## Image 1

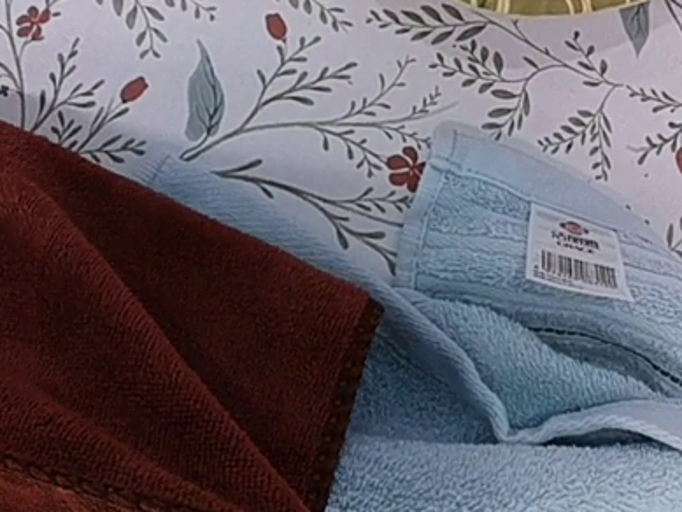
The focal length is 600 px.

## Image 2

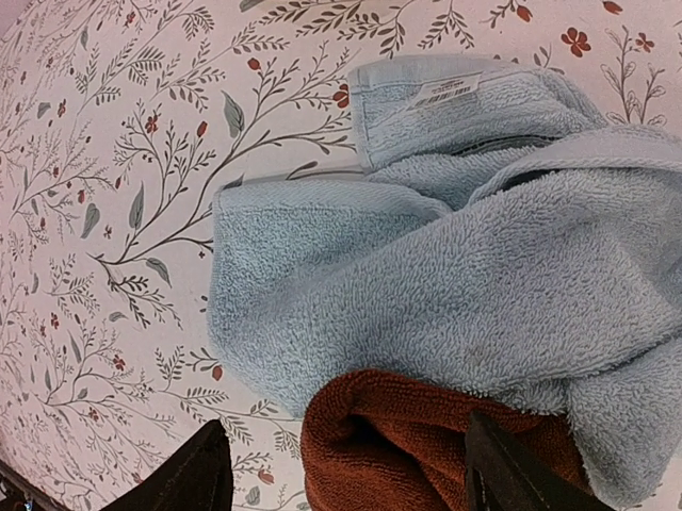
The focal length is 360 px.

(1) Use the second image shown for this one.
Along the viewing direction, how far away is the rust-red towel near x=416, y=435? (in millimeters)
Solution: About 95 millimetres.
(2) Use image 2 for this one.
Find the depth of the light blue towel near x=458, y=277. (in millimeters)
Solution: Roughly 106 millimetres from the viewpoint.
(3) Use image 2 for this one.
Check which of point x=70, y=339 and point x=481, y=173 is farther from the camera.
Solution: Point x=70, y=339 is farther.
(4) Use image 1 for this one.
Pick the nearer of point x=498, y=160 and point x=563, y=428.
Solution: Point x=563, y=428, I think.
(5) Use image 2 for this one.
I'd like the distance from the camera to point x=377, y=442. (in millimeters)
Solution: Around 103 millimetres.
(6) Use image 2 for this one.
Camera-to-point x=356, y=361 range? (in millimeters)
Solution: Roughly 114 millimetres from the viewpoint.
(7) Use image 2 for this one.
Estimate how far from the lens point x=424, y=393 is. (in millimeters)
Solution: 95 millimetres or so.
